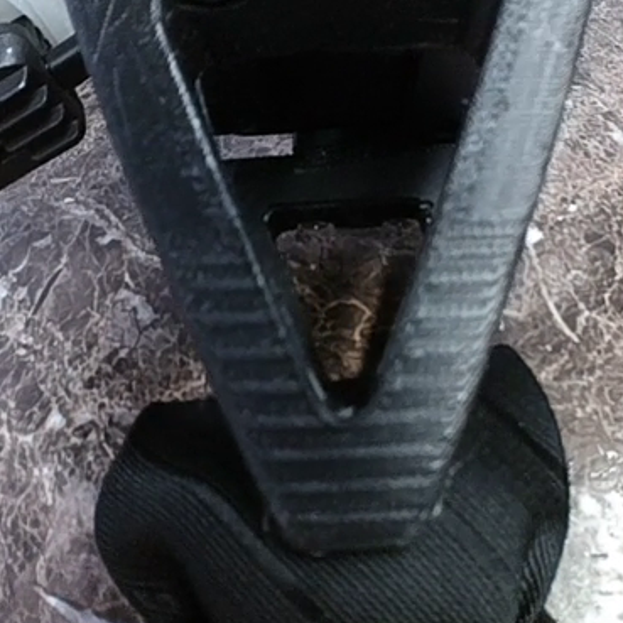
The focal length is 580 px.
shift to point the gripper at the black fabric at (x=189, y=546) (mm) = 22 to the left and 33 up
